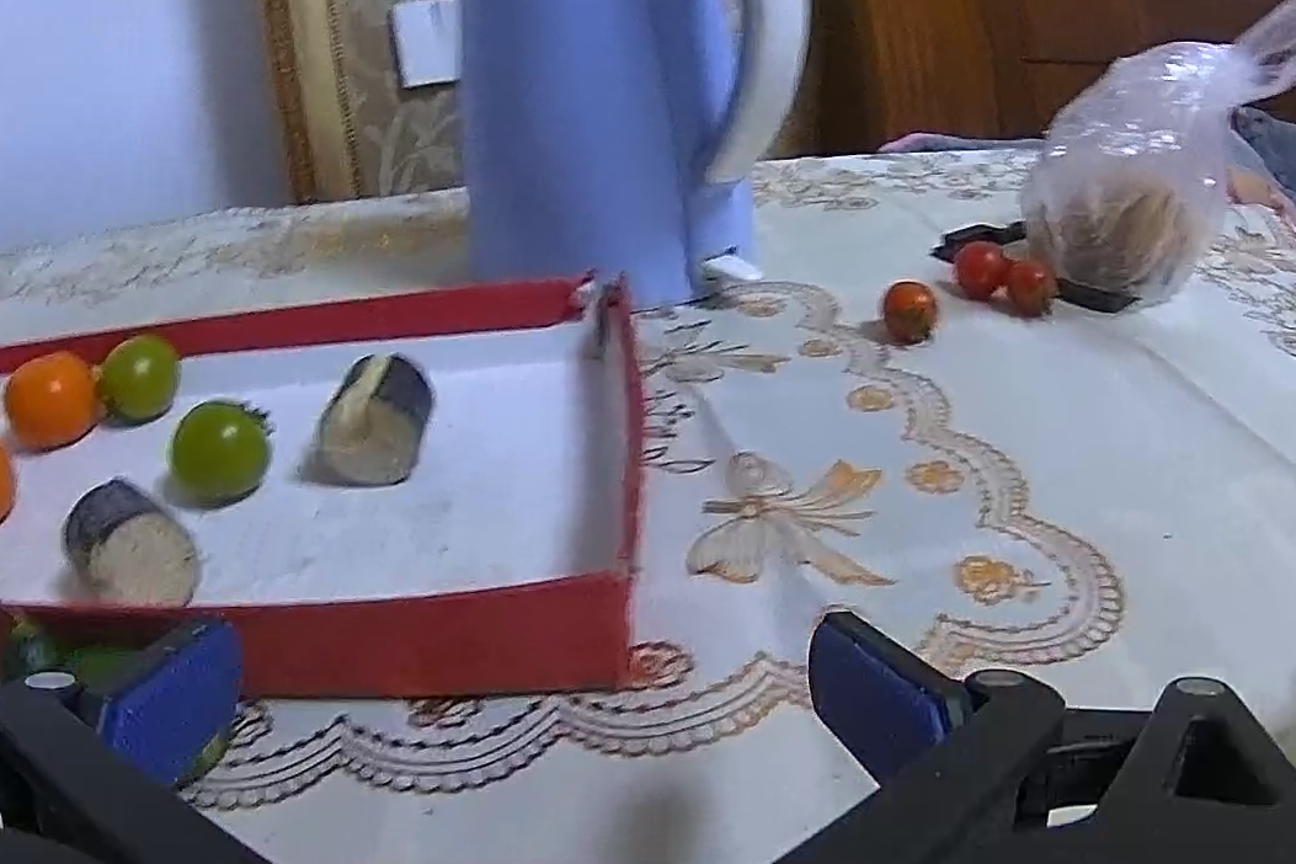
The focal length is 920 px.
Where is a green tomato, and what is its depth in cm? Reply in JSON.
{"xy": [218, 457], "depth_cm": 29.4}
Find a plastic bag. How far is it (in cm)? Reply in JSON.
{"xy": [1128, 185], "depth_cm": 33.4}
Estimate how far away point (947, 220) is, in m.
0.510
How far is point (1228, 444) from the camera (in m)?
0.265
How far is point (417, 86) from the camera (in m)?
0.911
